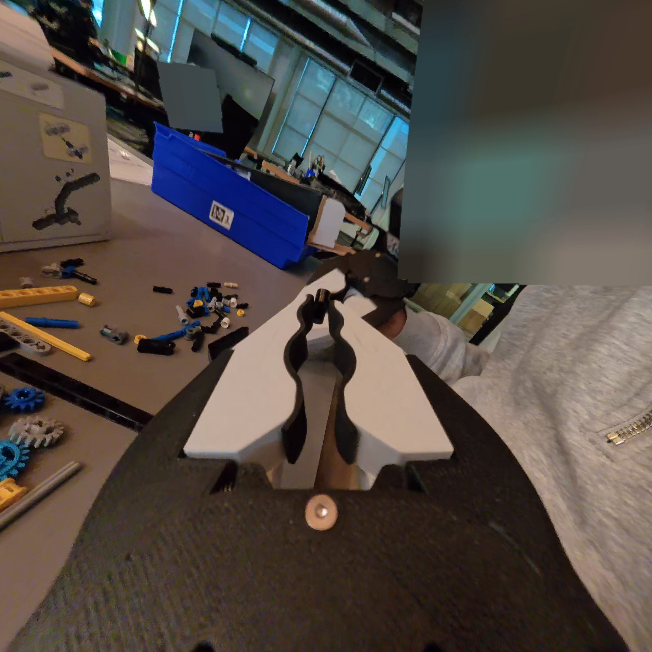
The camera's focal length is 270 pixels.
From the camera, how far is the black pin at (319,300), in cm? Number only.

14.4

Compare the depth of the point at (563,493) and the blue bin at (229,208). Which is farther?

blue bin at (229,208)

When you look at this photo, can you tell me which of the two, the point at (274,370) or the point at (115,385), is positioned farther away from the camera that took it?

point at (115,385)

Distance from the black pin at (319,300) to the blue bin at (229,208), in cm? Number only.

38.9

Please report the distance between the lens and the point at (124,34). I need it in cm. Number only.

484.5

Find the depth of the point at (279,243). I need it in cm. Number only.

45.9

